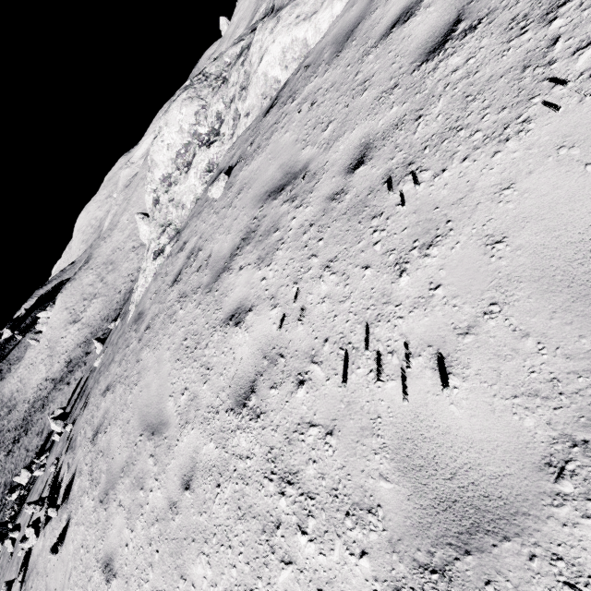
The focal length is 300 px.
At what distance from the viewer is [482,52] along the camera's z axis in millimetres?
2492

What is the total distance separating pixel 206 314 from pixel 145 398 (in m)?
2.06

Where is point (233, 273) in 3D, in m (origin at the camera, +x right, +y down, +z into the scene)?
(-0.92, -0.32, 4.38)

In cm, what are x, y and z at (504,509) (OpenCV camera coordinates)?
(107, 109, 151)

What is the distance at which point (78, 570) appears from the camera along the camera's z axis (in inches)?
197

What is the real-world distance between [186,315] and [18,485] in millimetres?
39299

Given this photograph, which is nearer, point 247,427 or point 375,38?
point 247,427

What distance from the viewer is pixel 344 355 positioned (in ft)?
8.08

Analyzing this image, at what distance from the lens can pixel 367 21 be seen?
165 inches

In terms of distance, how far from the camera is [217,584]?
9.07 feet

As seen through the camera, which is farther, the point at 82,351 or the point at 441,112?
the point at 82,351

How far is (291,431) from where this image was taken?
2645 millimetres

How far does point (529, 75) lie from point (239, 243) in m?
3.64

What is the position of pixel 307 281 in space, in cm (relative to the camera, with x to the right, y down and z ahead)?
(12, -15, 308)

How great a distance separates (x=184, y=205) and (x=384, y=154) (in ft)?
23.8

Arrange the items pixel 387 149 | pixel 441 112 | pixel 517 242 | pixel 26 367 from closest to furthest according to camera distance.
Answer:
1. pixel 517 242
2. pixel 441 112
3. pixel 387 149
4. pixel 26 367

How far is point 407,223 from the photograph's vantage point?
2.41m

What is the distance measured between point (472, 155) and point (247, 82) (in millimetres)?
7082

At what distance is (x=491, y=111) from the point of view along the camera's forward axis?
87.7 inches

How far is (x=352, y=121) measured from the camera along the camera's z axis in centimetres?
354

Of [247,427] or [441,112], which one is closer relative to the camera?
[441,112]

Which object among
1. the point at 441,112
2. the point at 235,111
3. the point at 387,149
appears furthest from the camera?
the point at 235,111

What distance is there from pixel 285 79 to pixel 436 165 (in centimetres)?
522
